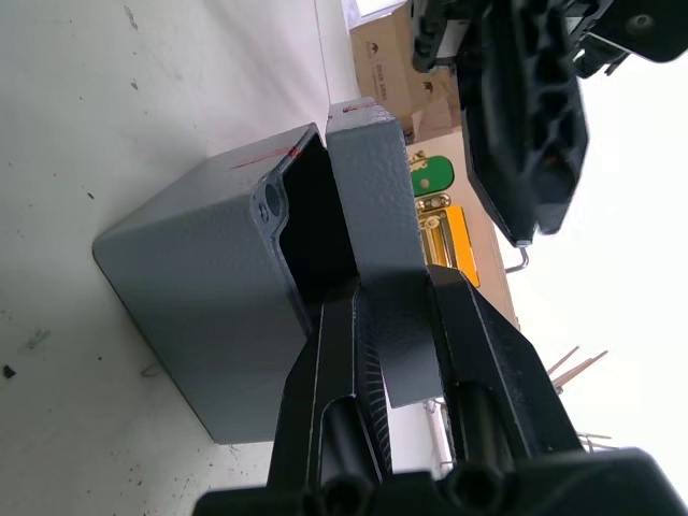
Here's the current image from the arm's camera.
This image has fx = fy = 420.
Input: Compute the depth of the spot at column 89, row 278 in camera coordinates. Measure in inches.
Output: Roughly 3.6 inches from the viewpoint.
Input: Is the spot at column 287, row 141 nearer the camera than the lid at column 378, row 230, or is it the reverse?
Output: the lid at column 378, row 230
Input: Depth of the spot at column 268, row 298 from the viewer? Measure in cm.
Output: Depth: 9.4 centimeters.
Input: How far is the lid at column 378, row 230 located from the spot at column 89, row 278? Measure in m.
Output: About 0.064 meters apart.
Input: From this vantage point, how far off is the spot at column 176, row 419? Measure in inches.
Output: Approximately 4.3 inches.
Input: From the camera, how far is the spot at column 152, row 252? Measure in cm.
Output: About 9.2 centimeters from the camera.
